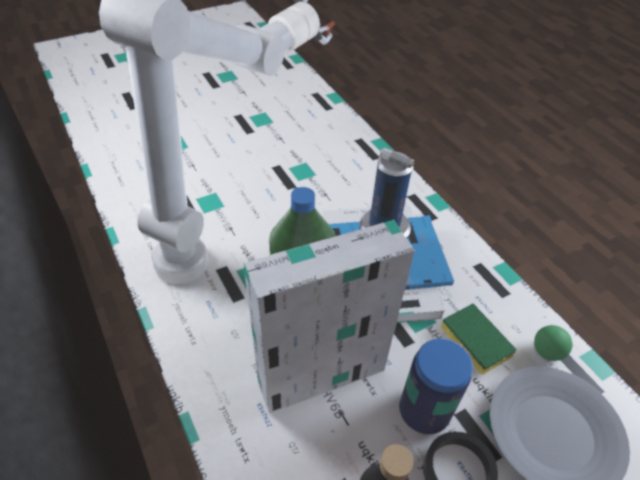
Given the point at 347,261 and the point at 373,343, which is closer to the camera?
the point at 347,261

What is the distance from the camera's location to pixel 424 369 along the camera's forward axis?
671 millimetres

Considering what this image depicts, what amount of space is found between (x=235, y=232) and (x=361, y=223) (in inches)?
10.25

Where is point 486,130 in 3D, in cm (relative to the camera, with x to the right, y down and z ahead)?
(73.8, -48.5, 236.1)

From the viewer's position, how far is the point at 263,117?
1258 mm

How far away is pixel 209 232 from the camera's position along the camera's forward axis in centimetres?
100.9

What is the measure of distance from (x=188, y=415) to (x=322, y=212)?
462 millimetres

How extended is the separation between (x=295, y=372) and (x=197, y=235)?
306mm

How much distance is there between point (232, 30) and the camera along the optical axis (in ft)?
2.72

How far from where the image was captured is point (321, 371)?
0.74 m

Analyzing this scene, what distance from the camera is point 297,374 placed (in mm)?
721

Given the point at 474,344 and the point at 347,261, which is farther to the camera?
the point at 474,344

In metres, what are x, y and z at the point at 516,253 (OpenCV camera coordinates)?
(0.694, 0.048, 1.882)

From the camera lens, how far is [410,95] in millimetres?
2527

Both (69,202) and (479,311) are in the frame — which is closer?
(479,311)

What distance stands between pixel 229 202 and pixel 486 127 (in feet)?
5.45

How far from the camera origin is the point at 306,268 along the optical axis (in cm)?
59.0
